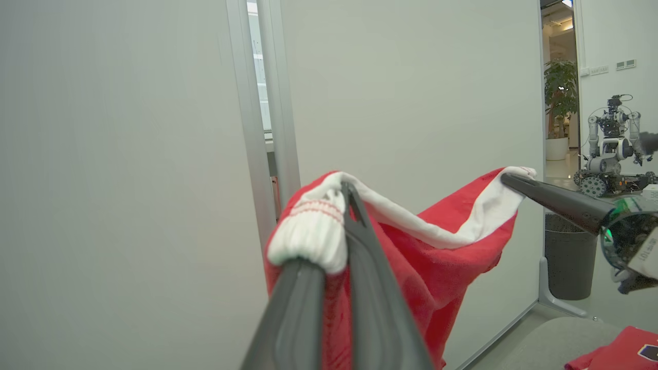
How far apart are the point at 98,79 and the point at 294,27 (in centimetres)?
29.4

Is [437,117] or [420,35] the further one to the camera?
[437,117]

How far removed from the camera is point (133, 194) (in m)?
0.330

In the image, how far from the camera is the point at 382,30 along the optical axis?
1.670 ft

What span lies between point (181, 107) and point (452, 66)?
0.601 m

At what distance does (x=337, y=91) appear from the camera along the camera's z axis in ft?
1.556

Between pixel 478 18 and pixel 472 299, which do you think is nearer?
pixel 478 18

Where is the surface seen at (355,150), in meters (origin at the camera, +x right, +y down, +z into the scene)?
(0.056, -0.052, 0.502)

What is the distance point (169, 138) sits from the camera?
0.349 m

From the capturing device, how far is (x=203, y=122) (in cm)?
37.0

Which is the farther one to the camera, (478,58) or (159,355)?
(478,58)

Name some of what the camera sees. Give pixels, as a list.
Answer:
- white cuff [308,236]

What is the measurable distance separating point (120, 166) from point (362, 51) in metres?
0.447

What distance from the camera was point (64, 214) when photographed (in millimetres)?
294

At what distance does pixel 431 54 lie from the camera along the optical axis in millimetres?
578

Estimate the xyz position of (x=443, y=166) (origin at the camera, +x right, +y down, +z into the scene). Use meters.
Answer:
(0.289, -0.025, 0.631)

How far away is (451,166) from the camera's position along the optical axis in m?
0.645
